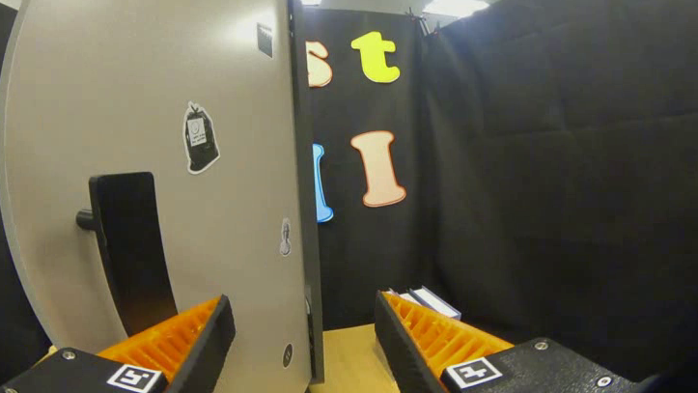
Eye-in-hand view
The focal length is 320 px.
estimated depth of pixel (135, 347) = 0.08 meters.
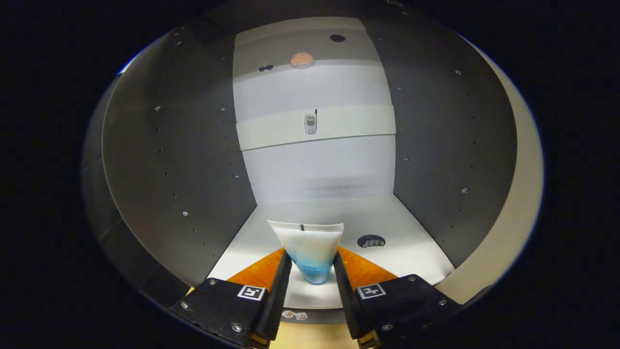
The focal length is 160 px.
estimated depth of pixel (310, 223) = 0.31 meters.
